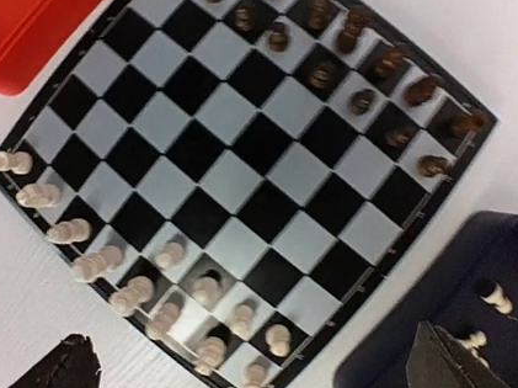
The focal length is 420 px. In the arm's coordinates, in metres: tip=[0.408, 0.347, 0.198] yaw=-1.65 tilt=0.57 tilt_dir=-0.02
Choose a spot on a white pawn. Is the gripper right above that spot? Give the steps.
White pawn: pixel (71, 230)
Going straight down, the gripper lands at: (263, 253)
Error right in the image ~ -0.125 m
Error up in the image ~ 0.016 m
Image right, in the arm's axes = (cos(yaw), sin(yaw)) = (cos(-1.65), sin(-1.65)) = (-0.079, -0.997)
Image up, in the arm's axes = (-sin(yaw), cos(yaw)) = (0.997, -0.079)
Move = error right * image right + error up * image up = -0.125 * (-0.079, -0.997) + 0.016 * (0.997, -0.079) = (0.026, 0.123) m
Goal = tip + move = (0.408, 0.347) + (0.026, 0.123) = (0.434, 0.470) m
Distance to move = sqrt(0.026**2 + 0.123**2) = 0.126 m
Lined up (within 0.02 m)? 0.126 >= 0.02, so no
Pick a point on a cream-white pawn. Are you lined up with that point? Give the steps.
Cream-white pawn: pixel (279, 338)
Going straight down, the gripper lands at: (263, 253)
Error right in the image ~ 0.010 m
Error up in the image ~ -0.059 m
Image right, in the arm's axes = (cos(yaw), sin(yaw)) = (cos(-1.65), sin(-1.65)) = (-0.079, -0.997)
Image up, in the arm's axes = (-sin(yaw), cos(yaw)) = (0.997, -0.079)
Move = error right * image right + error up * image up = 0.010 * (-0.079, -0.997) + (-0.059) * (0.997, -0.079) = (-0.060, -0.005) m
Goal = tip + move = (0.408, 0.347) + (-0.060, -0.005) = (0.348, 0.342) m
Distance to move = sqrt((-0.060)**2 + (-0.005)**2) = 0.060 m
Lined up (within 0.02 m)? 0.060 >= 0.02, so no
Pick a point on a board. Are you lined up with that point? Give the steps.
Board: pixel (172, 128)
Going straight down, the gripper lands at: (263, 253)
Error right in the image ~ -0.061 m
Error up in the image ~ 0.084 m
Image right, in the arm's axes = (cos(yaw), sin(yaw)) = (cos(-1.65), sin(-1.65)) = (-0.079, -0.997)
Image up, in the arm's axes = (-sin(yaw), cos(yaw)) = (0.997, -0.079)
Move = error right * image right + error up * image up = -0.061 * (-0.079, -0.997) + 0.084 * (0.997, -0.079) = (0.089, 0.054) m
Goal = tip + move = (0.408, 0.347) + (0.089, 0.054) = (0.497, 0.401) m
Distance to move = sqrt(0.089**2 + 0.054**2) = 0.104 m
Lined up (within 0.02 m)? 0.104 >= 0.02, so no
